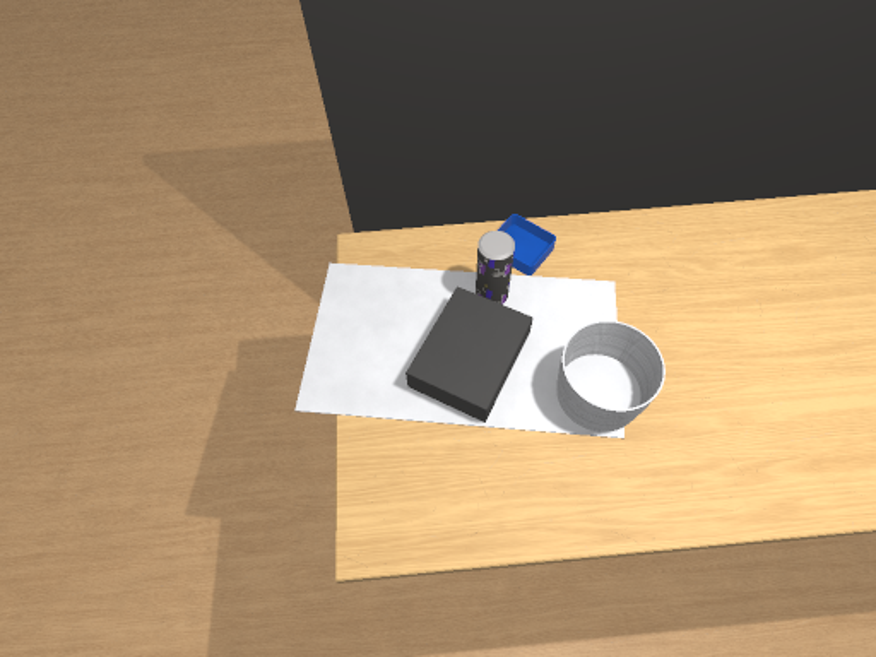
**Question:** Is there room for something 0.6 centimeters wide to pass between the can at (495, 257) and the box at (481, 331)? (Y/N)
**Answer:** Y

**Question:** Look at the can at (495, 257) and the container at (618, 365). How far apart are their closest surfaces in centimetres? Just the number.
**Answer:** 13.5

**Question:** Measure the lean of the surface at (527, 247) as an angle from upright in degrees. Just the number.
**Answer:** 90

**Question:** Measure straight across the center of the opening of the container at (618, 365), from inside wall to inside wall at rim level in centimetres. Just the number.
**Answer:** 12.9

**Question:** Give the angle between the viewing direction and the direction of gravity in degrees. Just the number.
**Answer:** 30

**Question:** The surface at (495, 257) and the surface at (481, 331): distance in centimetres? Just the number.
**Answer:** 11.1

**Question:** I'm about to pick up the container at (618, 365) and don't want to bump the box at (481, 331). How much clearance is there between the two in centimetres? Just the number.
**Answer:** 6.3

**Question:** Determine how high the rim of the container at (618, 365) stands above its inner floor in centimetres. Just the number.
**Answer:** 8.7

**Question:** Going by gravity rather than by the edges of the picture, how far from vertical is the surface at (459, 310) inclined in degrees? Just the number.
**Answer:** 90

